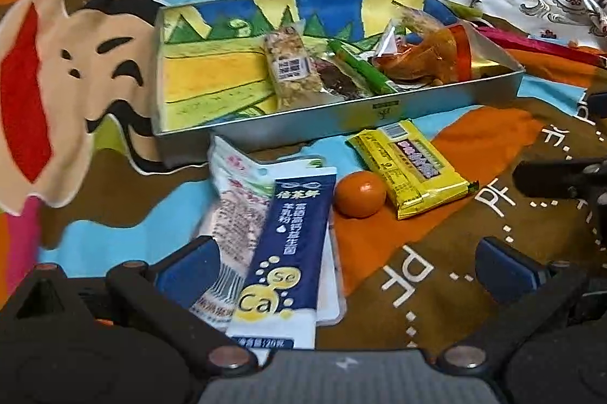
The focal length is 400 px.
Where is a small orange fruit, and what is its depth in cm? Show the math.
Pixel: (360, 193)
Opposite edges: (335, 194), (387, 194)
Size in the image = 387 − 335 = 52 px
Actual size ≈ 3.4 cm
Distance = focal length × actual size ÷ size in the image = 400 × 3.4 ÷ 52 = 26.2 cm
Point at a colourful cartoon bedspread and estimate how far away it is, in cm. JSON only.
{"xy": [47, 70], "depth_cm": 29.2}
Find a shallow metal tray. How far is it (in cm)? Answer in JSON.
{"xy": [346, 113], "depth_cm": 31.8}
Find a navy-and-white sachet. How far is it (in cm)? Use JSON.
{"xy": [286, 254], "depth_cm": 20.5}
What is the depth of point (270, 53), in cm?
37.1
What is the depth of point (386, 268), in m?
0.210
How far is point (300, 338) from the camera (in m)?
0.157
